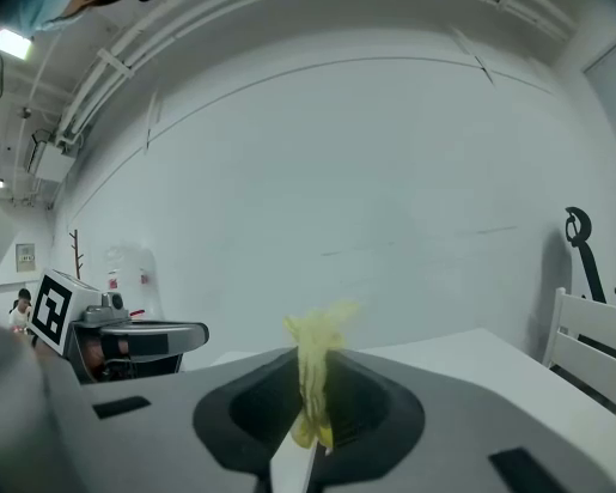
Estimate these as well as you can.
(1) What's the distance to the point at column 410, row 241 from the camera position? [inches] No need to be exact. Say it as you would aloud.
Solution: twenty-eight inches
(2) What's the distance to the point at column 377, row 171 from the camera position? [inches] No need to be exact. Say it as you would aloud.
Solution: thirty inches
(3) What's the distance to the point at column 291, row 310 from the camera position? [inches] No need to be exact. Say it as you would aloud.
Solution: thirty-two inches
